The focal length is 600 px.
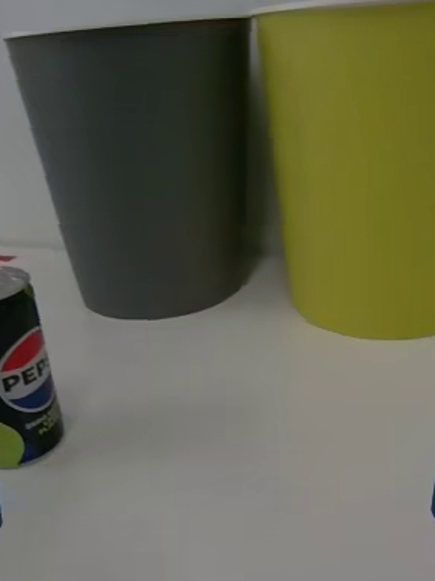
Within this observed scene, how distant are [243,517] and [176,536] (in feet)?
0.109

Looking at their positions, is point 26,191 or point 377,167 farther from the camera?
point 26,191

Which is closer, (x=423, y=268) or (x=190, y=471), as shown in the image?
(x=190, y=471)

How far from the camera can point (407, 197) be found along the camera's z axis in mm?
391

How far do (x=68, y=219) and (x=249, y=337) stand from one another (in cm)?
17.9

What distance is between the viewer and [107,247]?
48.3 centimetres

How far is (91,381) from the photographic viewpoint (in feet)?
1.354

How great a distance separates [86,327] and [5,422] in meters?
0.189

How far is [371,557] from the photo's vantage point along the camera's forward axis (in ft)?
0.824

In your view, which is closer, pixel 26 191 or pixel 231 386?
pixel 231 386

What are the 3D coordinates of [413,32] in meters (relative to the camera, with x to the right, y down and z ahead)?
(0.110, -0.145, 0.340)

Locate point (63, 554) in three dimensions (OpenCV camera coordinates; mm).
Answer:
(-71, 122, 266)

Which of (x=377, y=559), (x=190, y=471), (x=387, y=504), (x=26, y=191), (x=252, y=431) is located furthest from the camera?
(x=26, y=191)

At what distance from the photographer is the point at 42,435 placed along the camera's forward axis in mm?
329

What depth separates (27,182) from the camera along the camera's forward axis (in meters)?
0.701

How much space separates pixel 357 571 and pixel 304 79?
0.289 metres

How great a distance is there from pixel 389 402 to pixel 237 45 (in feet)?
0.912

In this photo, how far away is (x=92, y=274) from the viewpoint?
1.655 ft

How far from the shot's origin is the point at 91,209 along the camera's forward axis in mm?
471

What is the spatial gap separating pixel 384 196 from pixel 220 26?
0.164 metres

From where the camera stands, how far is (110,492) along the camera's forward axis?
0.304 m

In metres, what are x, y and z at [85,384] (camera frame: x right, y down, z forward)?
(-0.093, 0.066, 0.411)

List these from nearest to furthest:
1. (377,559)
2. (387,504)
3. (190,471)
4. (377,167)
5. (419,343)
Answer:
(377,559) < (387,504) < (190,471) < (377,167) < (419,343)
